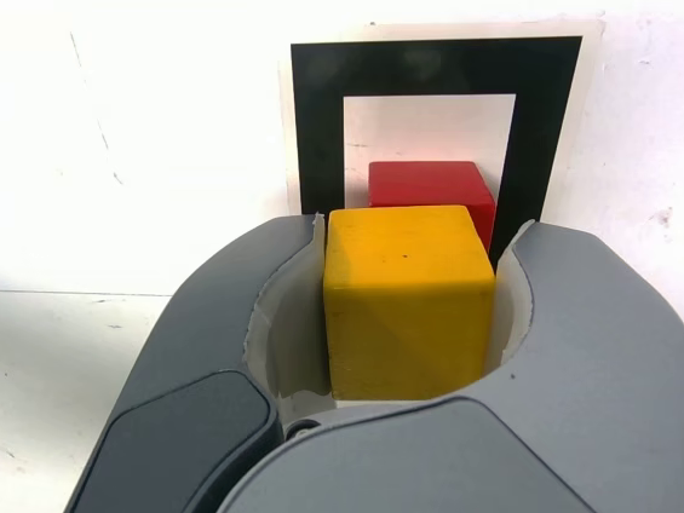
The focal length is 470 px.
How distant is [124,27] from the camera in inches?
6.44

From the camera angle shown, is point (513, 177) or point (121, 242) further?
point (121, 242)

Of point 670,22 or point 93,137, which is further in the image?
point 93,137

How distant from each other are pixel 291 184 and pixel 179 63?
0.198ft

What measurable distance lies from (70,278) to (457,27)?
0.202m

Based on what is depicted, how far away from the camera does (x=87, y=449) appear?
0.970ft

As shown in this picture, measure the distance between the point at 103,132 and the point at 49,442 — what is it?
224 mm

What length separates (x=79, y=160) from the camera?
0.191 m

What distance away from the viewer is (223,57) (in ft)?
0.551

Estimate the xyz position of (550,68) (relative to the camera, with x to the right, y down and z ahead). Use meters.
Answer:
(0.071, -0.065, 0.166)

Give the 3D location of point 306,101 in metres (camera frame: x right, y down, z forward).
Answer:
(-0.013, -0.057, 0.175)

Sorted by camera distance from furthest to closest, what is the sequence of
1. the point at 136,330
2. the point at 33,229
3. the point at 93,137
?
the point at 136,330 → the point at 33,229 → the point at 93,137

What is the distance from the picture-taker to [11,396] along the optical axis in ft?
0.893

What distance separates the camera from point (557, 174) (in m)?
0.185

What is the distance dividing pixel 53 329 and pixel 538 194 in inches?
9.61

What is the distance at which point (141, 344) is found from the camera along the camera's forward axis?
0.243m

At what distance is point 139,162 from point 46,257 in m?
0.074

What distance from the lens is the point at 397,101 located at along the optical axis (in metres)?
0.173

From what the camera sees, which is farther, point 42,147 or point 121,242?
point 121,242

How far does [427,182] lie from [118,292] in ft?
0.517

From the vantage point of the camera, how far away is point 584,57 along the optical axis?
0.536 feet

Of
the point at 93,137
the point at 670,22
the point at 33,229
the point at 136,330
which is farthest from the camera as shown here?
the point at 136,330

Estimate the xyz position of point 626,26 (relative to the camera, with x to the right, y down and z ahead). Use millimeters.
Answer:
(92, -75, 158)
